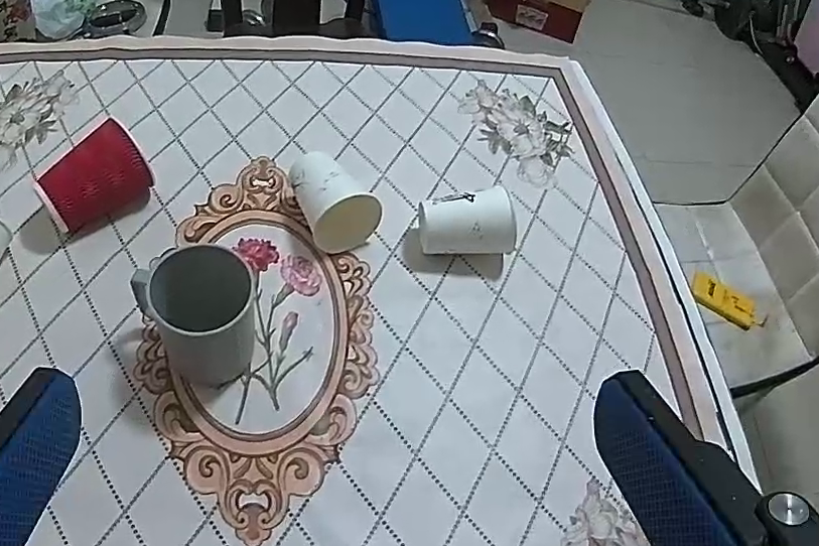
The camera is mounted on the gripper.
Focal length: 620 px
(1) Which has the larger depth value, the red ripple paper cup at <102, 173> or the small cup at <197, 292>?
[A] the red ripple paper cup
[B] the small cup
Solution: [A]
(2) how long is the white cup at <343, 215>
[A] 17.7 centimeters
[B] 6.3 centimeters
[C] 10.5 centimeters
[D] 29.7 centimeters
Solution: [C]
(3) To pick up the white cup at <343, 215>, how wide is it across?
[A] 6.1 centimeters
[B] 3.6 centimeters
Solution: [A]
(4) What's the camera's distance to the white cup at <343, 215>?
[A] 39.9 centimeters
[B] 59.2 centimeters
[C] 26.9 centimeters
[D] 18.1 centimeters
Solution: [B]
